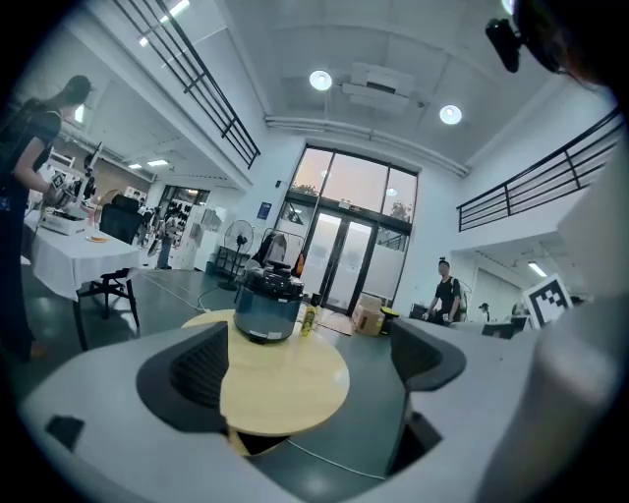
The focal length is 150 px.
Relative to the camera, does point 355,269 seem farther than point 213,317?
Yes

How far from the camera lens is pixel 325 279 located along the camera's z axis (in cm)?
362.3

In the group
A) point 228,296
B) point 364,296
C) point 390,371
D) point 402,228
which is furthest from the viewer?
point 402,228

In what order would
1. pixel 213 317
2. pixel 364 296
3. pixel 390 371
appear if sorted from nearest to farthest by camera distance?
pixel 213 317 < pixel 390 371 < pixel 364 296

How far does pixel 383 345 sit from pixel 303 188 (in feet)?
13.524

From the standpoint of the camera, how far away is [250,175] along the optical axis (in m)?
3.501

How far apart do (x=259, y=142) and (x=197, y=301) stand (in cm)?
440.3

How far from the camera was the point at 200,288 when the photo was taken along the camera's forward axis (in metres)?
2.211

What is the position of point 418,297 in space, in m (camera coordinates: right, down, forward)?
(2.527, 1.115, 3.057)

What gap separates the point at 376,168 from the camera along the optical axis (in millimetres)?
3835

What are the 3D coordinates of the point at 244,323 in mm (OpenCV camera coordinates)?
(-240, 253, 459)

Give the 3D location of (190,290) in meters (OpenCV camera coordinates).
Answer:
(-2.017, 0.646, 1.983)

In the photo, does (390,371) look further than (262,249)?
No

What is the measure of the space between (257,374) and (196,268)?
402.8cm

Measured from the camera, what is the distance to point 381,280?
350.8 centimetres

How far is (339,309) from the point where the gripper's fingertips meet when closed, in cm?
373.4

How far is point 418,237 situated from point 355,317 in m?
2.480

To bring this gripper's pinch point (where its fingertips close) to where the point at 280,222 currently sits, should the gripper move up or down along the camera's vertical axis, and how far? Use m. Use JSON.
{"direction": "up", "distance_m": 0.820}

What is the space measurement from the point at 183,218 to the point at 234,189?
229.1cm

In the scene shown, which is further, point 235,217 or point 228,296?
point 235,217

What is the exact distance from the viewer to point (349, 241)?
12.031 ft

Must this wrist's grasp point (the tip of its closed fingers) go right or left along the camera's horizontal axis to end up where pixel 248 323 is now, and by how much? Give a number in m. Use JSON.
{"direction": "left", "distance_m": 0.230}

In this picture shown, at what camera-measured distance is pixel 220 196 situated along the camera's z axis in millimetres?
3812

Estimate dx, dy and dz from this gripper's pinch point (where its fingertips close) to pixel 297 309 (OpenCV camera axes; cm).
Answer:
(-6.9, 17.4, 43.6)

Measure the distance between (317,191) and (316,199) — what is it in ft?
1.040

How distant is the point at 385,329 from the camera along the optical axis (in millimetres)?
2754

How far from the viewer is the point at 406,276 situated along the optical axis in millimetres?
3233
